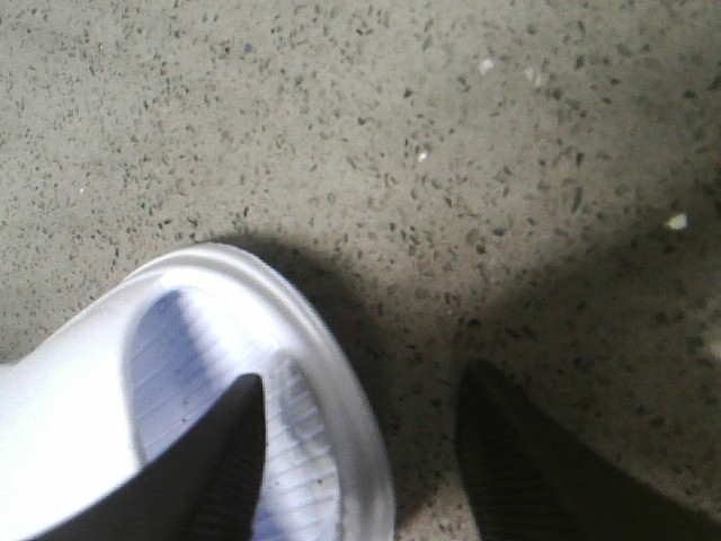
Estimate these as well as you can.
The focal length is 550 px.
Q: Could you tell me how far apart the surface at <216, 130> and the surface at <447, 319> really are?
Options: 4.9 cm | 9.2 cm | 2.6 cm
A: 9.2 cm
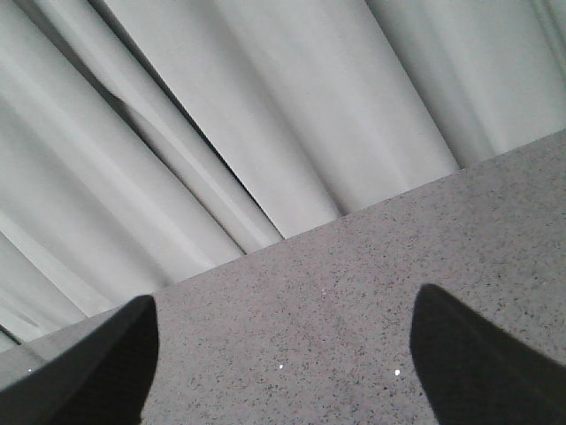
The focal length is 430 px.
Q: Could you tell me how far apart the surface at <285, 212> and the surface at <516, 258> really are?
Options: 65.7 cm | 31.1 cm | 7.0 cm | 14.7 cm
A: 31.1 cm
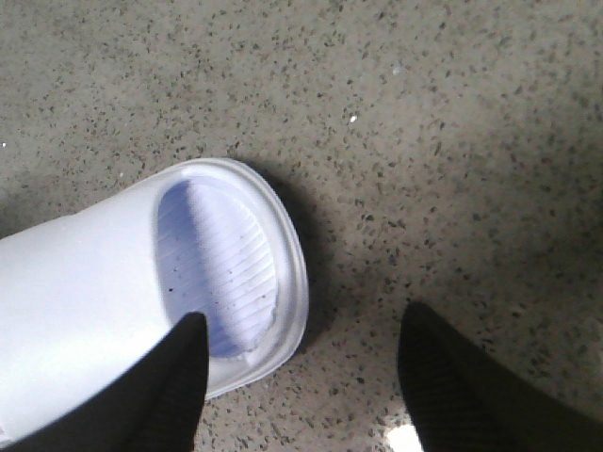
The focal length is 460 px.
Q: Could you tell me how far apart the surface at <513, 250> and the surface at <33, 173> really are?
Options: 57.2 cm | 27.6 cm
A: 27.6 cm
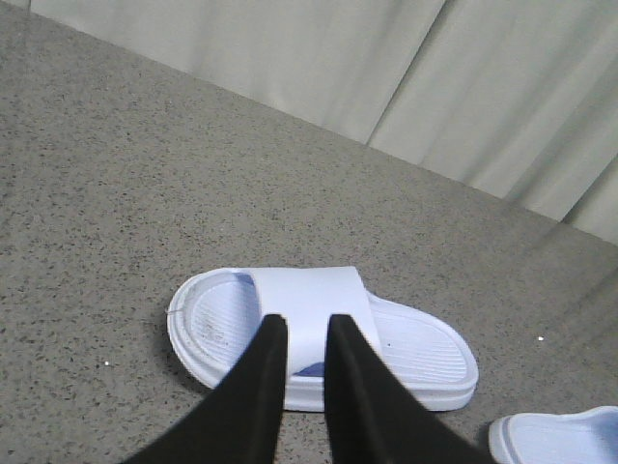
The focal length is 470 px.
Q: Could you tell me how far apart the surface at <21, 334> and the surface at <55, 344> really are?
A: 1.8 cm.
